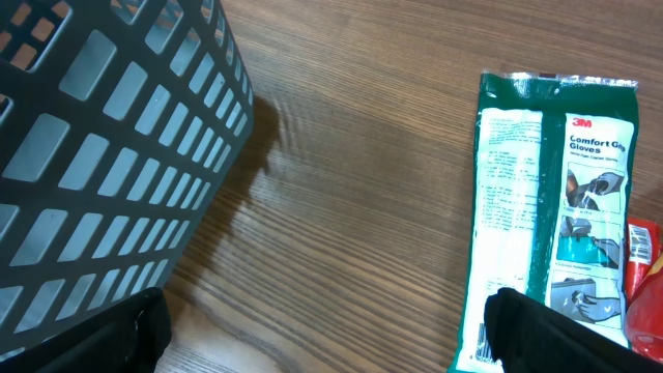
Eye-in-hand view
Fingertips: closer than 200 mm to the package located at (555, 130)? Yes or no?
no
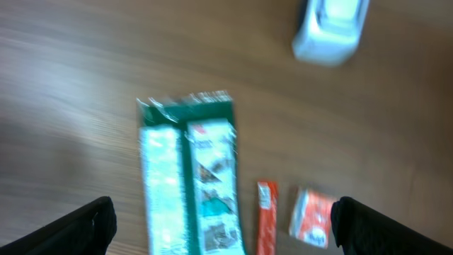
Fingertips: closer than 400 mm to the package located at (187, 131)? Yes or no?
yes
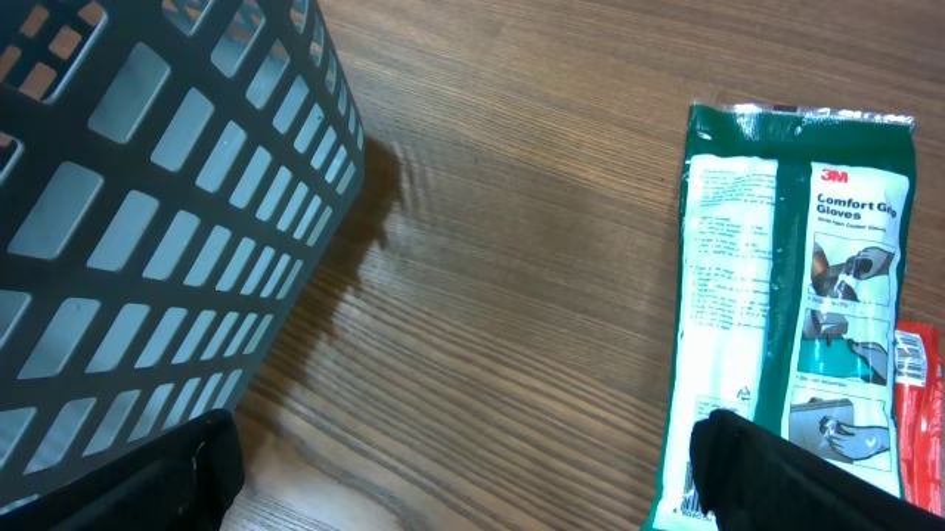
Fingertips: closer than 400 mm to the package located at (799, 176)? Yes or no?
yes
